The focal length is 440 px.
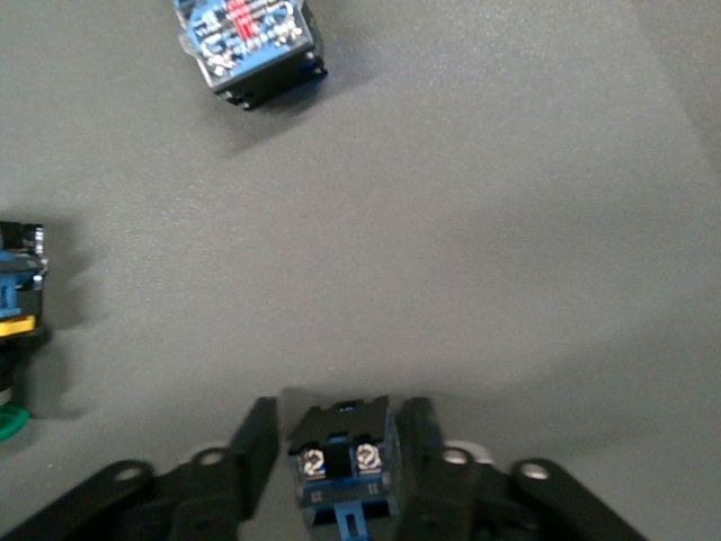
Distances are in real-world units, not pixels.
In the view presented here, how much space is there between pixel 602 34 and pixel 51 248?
8.24 inches

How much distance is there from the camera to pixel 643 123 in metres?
0.14

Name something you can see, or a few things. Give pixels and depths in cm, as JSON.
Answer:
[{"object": "yellow button", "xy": [17, 326], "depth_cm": 14.8}]

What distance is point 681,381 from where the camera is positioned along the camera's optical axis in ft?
0.50

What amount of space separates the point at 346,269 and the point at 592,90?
4.04 inches

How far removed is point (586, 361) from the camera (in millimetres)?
155

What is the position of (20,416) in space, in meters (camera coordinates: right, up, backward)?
(-0.127, -0.054, -0.160)

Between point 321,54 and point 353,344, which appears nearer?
point 321,54

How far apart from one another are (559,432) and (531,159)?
0.324 feet

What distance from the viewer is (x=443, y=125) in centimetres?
14.9

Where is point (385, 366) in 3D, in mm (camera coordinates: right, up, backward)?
(8, -35, -160)

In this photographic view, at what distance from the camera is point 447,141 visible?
0.15 m

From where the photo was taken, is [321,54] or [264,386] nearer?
[321,54]

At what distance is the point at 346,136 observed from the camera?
0.497 ft

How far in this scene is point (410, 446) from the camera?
0.522ft

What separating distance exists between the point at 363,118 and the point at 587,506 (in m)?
0.13

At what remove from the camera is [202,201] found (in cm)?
15.7
